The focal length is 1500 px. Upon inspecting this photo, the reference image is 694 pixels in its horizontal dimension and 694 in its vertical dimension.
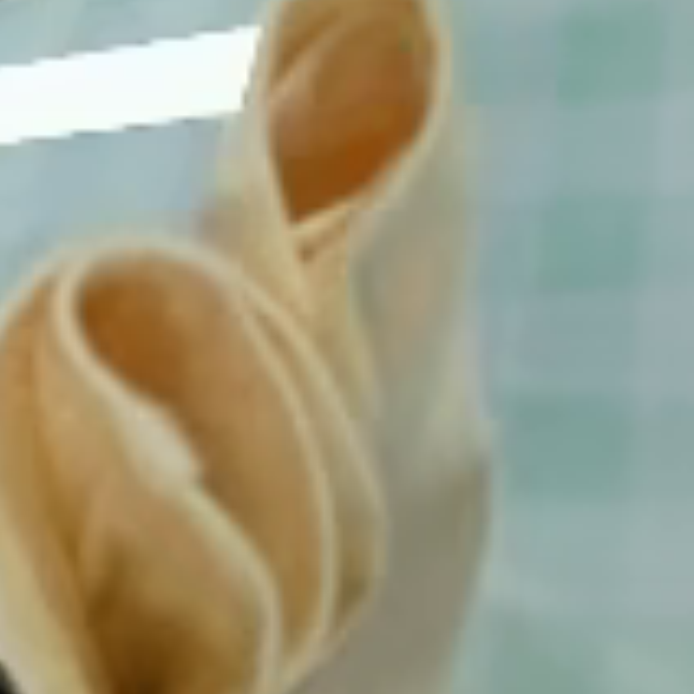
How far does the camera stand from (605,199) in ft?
1.770

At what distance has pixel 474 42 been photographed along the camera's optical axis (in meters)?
0.589

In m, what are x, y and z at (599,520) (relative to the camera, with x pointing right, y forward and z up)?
(0.080, 0.496, -0.056)

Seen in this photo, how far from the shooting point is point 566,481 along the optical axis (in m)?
0.505

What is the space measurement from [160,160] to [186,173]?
0.63 inches

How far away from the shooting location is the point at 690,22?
1.817 ft

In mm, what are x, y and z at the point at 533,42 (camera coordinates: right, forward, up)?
(68, 578, 113)

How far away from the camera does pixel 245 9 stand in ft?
2.128

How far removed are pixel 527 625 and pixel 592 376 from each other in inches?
3.39

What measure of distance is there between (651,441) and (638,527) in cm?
2.8

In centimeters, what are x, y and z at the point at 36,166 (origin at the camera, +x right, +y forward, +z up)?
(-13.9, 66.4, 8.1)

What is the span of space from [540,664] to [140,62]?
32.5cm

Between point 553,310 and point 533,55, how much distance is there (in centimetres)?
10.6

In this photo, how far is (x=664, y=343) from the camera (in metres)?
0.510

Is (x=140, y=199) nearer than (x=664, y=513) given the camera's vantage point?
No

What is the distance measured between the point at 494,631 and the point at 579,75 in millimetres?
206

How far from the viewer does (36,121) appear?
675 millimetres

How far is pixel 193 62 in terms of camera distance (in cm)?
64.9

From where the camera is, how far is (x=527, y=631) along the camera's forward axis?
49.2 cm
